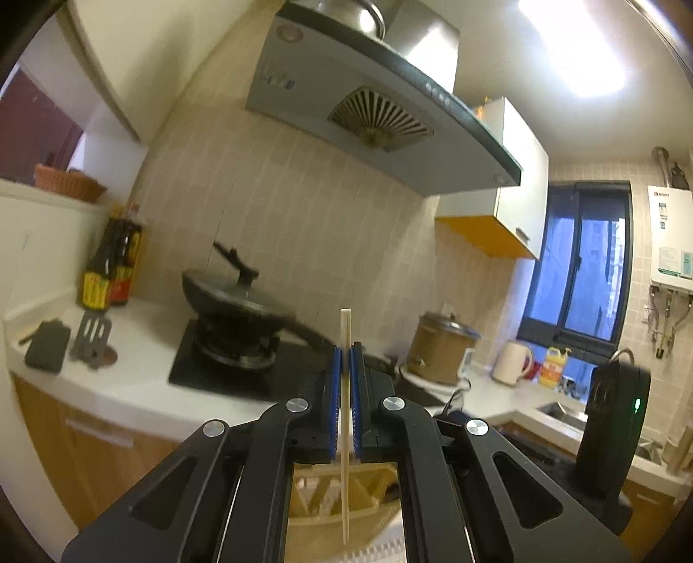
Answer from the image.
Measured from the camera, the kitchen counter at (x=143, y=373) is thirty-five centimetres away.
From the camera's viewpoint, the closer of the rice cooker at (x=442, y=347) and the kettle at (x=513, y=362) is the rice cooker.
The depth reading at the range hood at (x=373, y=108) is sixty-eight centimetres.
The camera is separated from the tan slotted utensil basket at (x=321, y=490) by twenty-seven centimetres.
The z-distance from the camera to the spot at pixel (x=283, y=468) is six centimetres.
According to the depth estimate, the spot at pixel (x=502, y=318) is one hundred thirty-one centimetres from the camera.
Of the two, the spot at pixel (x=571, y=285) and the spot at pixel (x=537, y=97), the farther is the spot at pixel (x=571, y=285).
